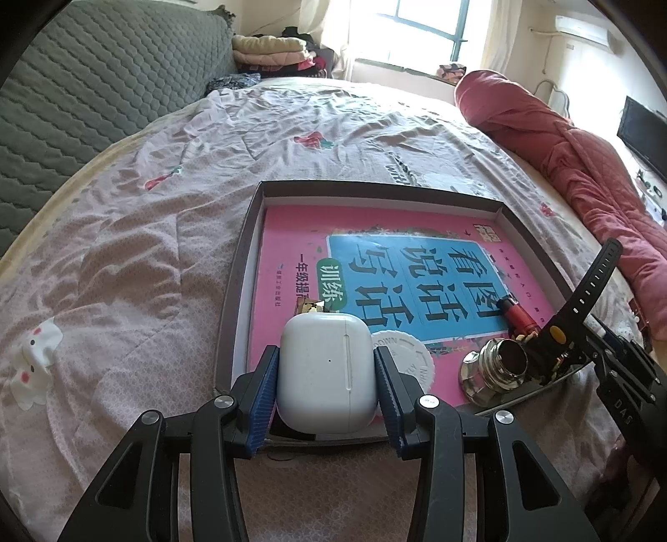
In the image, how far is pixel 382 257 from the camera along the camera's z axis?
0.216 meters

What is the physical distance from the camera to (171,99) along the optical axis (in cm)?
62.0

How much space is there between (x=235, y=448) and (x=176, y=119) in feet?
2.347

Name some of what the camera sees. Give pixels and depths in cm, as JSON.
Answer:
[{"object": "rumpled pink floral bedspread", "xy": [175, 234], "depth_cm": 21.3}, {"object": "shallow cardboard box lid", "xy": [246, 250], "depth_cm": 18.5}, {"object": "white earbud case", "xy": [327, 371], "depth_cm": 10.3}]

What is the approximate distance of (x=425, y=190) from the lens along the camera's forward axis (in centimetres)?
25.9

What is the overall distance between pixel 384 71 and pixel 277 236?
2851 millimetres

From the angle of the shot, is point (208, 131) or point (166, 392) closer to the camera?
point (166, 392)

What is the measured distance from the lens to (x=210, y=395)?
0.129 m

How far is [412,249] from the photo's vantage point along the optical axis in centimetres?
22.8

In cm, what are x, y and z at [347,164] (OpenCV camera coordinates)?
(2.7, -18.0, 35.4)

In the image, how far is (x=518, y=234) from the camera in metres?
0.248

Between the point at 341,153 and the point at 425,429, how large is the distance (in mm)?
404

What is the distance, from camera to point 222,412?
0.071 meters

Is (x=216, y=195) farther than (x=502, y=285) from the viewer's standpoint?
Yes

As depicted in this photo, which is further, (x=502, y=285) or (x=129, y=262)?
(x=502, y=285)

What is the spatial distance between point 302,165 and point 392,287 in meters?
0.241

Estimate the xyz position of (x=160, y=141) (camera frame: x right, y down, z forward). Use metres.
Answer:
(-0.328, -0.282, 0.362)

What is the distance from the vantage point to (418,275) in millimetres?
206
